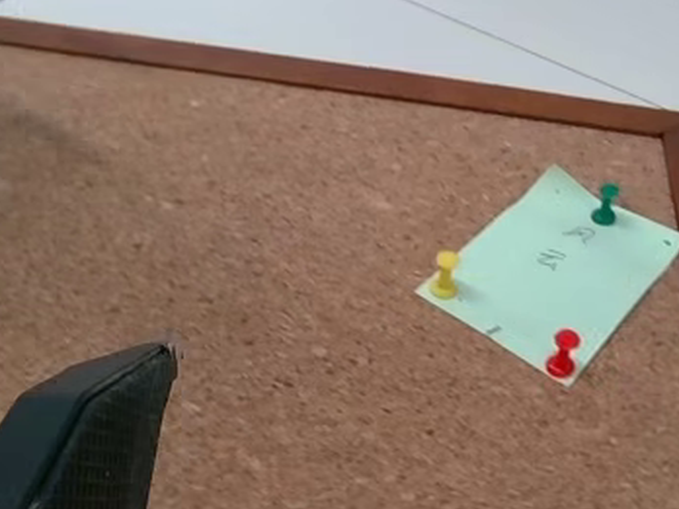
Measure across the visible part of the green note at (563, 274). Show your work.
True size ≈ 5.1 cm
Edges: (495, 219), (621, 322)
Apparent size = √((621 − 495)² + (322 − 219)²) = 163 px
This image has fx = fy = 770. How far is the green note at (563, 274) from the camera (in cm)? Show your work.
Depth = focal length × true size ÷ apparent size = 770 × 5.1 ÷ 163 = 24.1 cm
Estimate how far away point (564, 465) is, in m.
0.180
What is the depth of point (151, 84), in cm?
28.5
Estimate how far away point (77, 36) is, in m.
0.306
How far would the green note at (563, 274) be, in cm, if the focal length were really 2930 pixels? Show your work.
Depth = focal length × true size ÷ apparent size = 2930 × 5.1 ÷ 163 = 91.7 cm
